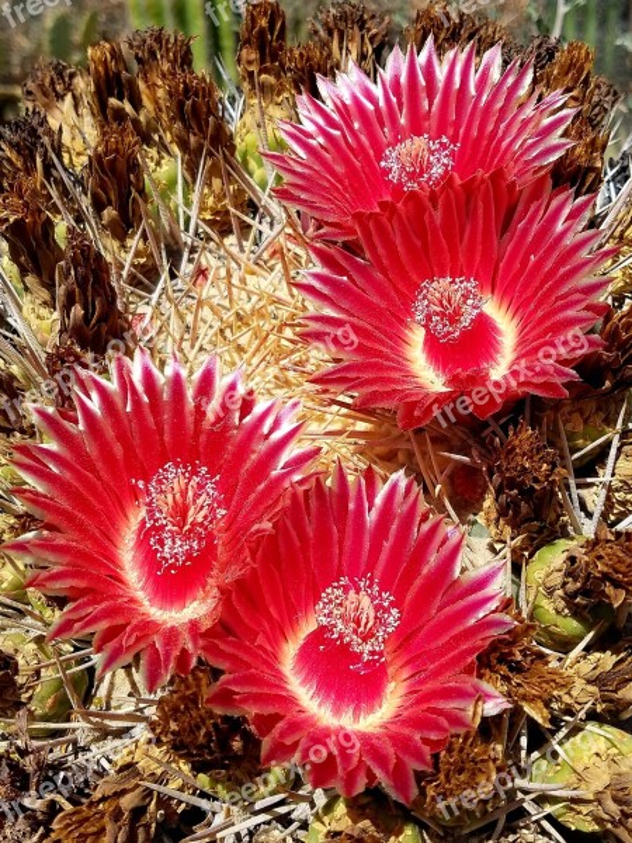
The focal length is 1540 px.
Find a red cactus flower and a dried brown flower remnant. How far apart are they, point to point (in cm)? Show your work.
Red cactus flower: at (152, 506), depth: about 26.4 cm
Dried brown flower remnant: at (202, 144), depth: about 32.8 cm
Gap across the image: about 7.4 cm
Depth gap = 32.8 - 26.4 = 6.4 cm
Distance = sqrt(gap across the image^2 + depth gap^2) = sqrt(7.4^2 + 6.4^2) = 9.8 cm
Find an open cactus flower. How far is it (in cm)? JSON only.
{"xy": [358, 635], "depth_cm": 24.9}
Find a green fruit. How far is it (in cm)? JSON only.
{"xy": [549, 611], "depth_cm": 26.3}
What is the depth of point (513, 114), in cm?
30.1
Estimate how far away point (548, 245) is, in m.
0.280
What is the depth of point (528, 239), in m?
0.283
